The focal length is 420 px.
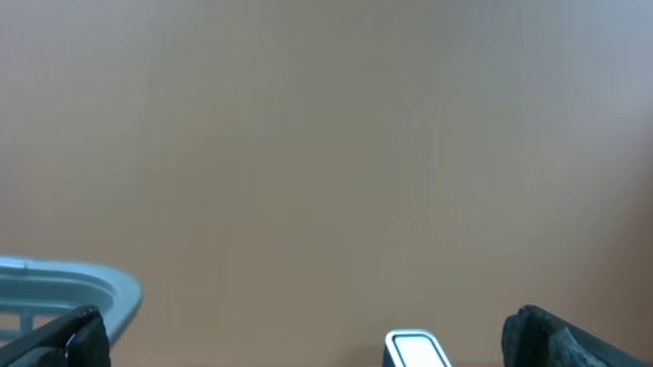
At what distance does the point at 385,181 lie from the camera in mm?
702

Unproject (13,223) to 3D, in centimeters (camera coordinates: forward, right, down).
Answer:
(59.9, -45.9, 5.8)

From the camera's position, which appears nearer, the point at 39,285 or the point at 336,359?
the point at 39,285

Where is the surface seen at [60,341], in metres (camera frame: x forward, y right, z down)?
(0.077, -0.050, 0.029)

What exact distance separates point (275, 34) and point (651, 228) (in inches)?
30.92

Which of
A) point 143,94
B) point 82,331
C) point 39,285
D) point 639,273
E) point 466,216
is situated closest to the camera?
point 82,331

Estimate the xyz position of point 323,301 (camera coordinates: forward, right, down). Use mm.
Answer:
(716, -6, 199)

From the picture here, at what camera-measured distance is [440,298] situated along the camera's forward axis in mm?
757

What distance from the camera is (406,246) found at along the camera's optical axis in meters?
0.73

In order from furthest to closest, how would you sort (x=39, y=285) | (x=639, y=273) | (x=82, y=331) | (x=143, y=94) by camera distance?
(x=639, y=273) > (x=143, y=94) > (x=39, y=285) > (x=82, y=331)

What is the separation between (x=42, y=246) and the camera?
612 mm

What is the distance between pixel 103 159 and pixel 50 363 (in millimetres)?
609

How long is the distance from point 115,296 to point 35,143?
0.41 metres

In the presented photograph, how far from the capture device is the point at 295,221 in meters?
0.68

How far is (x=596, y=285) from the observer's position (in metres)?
0.82

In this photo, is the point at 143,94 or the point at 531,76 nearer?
the point at 143,94

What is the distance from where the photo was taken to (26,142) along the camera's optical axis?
1.920 ft

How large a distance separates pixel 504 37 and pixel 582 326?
567 millimetres

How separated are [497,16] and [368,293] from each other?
0.51m

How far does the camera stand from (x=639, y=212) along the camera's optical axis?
808mm

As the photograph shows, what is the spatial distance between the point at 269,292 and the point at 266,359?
121 mm

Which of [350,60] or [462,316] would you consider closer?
[350,60]

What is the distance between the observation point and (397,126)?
690 mm
